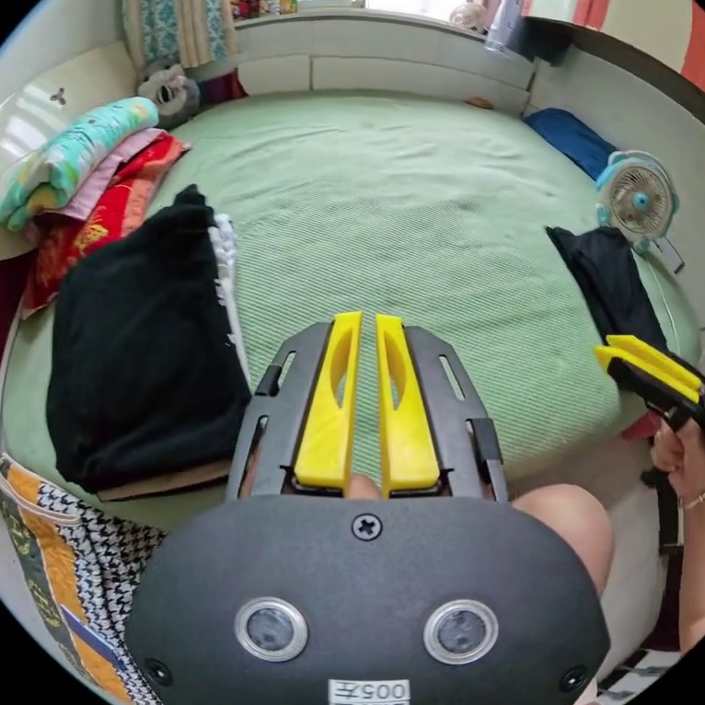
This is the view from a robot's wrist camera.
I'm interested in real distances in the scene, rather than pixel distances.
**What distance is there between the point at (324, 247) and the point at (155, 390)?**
15.8 in.

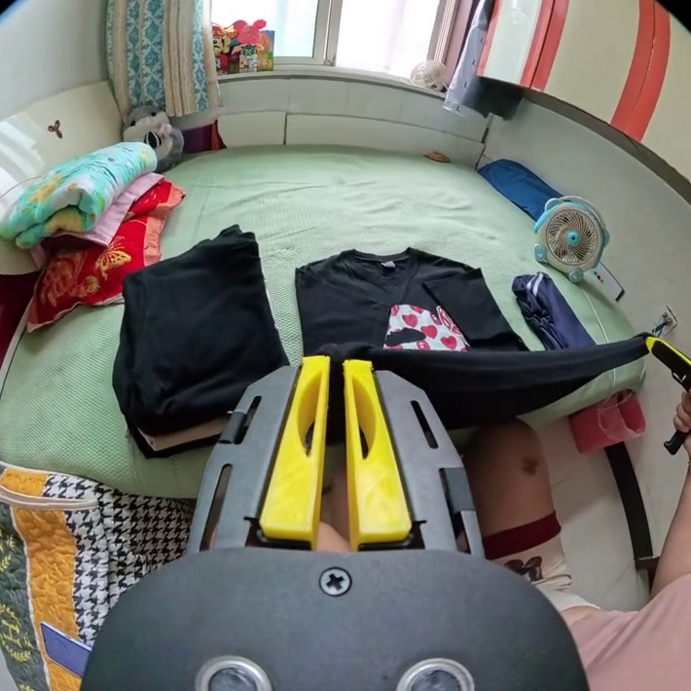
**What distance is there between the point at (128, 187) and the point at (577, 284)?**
76.2 in.

